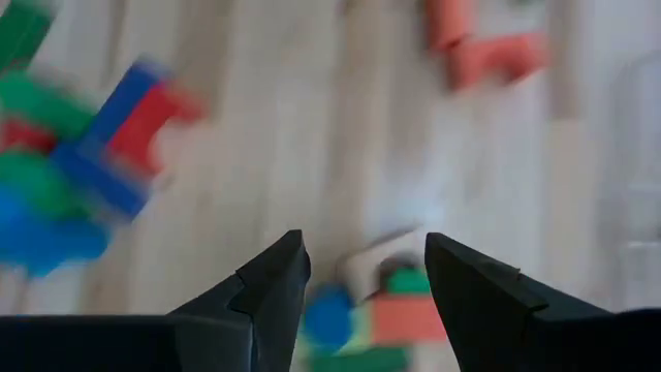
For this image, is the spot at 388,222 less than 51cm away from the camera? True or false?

true

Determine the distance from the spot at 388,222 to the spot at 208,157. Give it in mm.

~151mm

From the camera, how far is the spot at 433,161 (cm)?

~27.0cm

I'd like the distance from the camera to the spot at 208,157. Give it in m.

~0.266m

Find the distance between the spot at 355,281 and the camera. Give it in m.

~0.228m

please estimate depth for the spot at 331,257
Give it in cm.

~25.8cm

